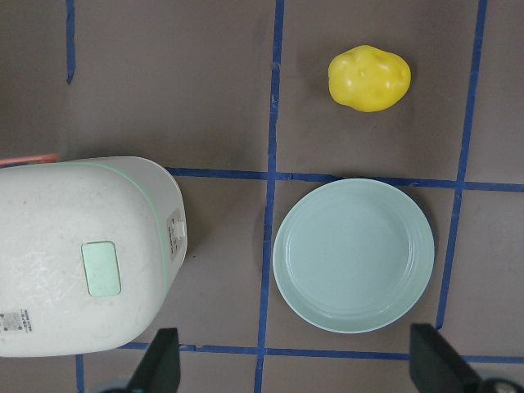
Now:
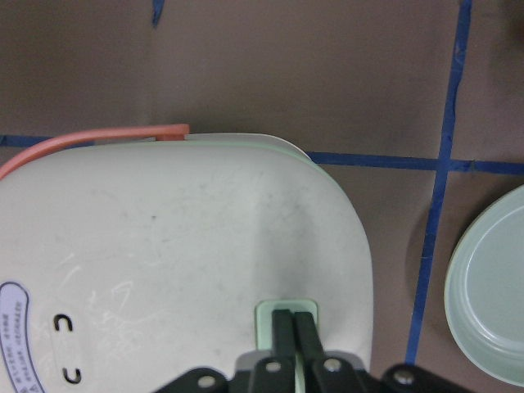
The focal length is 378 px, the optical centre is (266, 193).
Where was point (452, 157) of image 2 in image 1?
[277, 171]
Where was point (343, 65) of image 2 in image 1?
[198, 109]
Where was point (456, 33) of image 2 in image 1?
[271, 88]
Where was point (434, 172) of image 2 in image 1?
[266, 181]
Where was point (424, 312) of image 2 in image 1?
[269, 281]
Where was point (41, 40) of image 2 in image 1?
out of view
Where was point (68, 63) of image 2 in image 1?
[8, 109]
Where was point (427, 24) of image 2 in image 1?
[251, 82]
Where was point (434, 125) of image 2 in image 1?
[262, 149]
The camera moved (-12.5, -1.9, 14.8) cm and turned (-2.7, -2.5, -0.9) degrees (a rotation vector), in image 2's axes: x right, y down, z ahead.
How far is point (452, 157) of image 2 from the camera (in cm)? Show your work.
In image 1: (277, 171)
Lens distortion: small
Corrected for the turn = (277, 171) rotated by (2.7, 2.5, 0.9) degrees = (294, 153)
Disparity in x = 294 - 452 = -158 px
Pixels from centre = 294 - 266 = 28 px
Depth = (focal length × move right - pixels from centre × move ahead) / disparity = (378 × (-12.5) - 28 × 14.8) / (-158) = (-4725 - 414.4) / (-158) = -5139.4 / (-158) = 32.5 cm
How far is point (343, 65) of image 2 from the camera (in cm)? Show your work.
In image 1: (198, 109)
Lens distortion: small
Corrected for the turn = (198, 109) rotated by (2.7, 2.5, 0.9) degrees = (216, 90)
Disparity in x = 216 - 343 = -127 px
Pixels from centre = 216 - 266 = -50 px
Depth = (focal length × move right - pixels from centre × move ahead) / disparity = (378 × (-12.5) - (-50) × 14.8) / (-127) = (-4725 - (-740)) / (-127) = -3985 / (-127) = 31.4 cm
